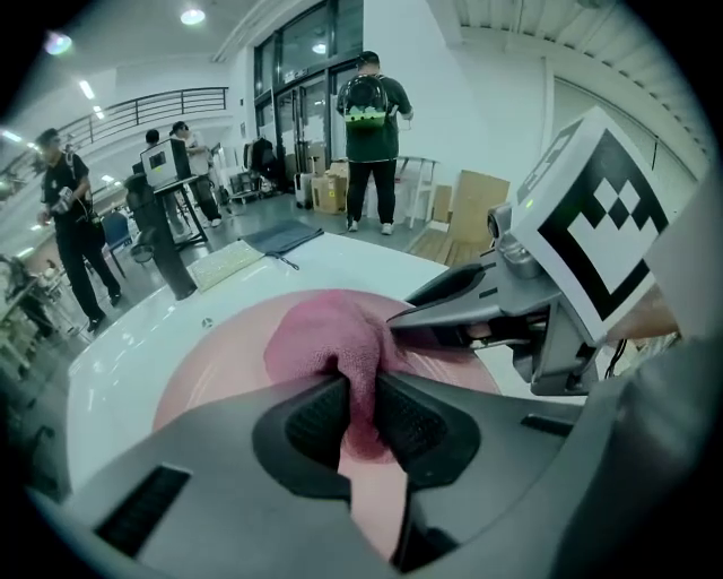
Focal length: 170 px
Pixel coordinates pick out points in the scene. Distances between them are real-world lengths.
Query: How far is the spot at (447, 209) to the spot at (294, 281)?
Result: 8.0 feet
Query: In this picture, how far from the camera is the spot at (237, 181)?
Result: 10.9 feet
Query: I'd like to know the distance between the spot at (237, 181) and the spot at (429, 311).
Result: 16.7 feet
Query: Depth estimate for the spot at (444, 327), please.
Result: 0.3 feet
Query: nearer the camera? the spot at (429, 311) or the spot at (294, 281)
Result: The spot at (429, 311)
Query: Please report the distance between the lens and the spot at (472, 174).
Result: 5.2 feet
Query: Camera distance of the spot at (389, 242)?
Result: 5.3 feet
